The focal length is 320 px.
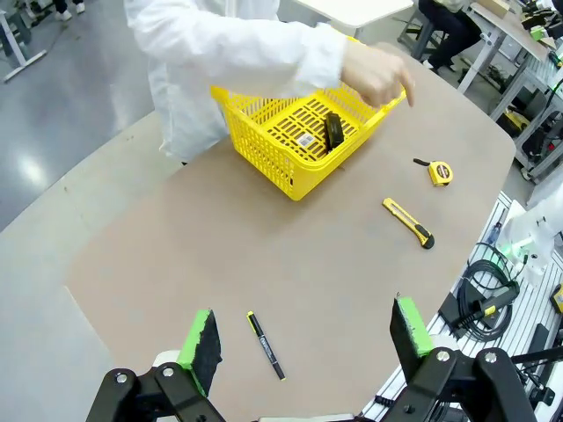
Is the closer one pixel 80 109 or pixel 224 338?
pixel 224 338

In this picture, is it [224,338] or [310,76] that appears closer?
[310,76]

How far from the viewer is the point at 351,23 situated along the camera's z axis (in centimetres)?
101.6

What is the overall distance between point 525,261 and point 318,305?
684mm

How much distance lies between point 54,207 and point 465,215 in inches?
76.89

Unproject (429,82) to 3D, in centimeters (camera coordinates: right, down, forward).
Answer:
(48.4, -42.6, 89.3)

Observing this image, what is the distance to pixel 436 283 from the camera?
600 millimetres

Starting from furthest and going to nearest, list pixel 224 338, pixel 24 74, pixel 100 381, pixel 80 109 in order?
pixel 24 74, pixel 80 109, pixel 100 381, pixel 224 338

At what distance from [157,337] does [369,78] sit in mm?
532

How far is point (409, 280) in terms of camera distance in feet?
1.96

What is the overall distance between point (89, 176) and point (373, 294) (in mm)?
1720

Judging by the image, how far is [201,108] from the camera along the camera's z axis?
65.4cm

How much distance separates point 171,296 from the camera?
0.54 metres

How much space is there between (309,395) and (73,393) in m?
1.35

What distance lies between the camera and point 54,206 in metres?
1.53

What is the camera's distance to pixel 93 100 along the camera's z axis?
74.54 inches

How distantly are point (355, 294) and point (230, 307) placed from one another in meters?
0.23

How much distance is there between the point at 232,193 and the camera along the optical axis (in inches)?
25.31

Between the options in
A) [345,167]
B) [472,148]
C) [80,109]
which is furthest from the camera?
[80,109]

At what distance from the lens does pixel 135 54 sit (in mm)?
2146

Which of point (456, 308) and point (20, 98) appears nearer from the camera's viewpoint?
point (456, 308)

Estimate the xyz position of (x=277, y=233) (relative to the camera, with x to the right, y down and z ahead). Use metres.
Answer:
(-0.005, 0.037, 0.615)

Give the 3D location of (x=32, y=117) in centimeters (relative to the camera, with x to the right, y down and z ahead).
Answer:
(-186.4, -72.7, 179.6)
